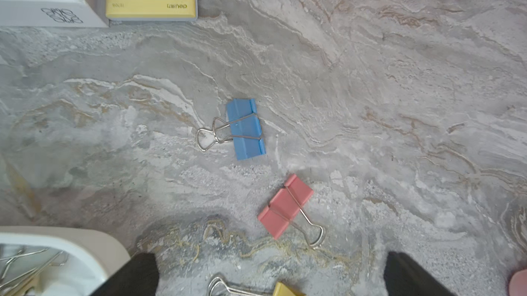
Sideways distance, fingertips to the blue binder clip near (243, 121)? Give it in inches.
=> Estimate: 1.1 inches to the left.
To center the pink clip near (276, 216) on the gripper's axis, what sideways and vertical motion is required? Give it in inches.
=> Shift 0.1 inches to the right and 3.1 inches down.
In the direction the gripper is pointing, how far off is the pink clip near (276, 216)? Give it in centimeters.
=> I'd say 10.0 centimeters.
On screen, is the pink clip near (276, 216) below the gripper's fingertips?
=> No.
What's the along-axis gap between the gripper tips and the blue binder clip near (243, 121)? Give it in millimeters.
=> Looks like 139 millimeters.
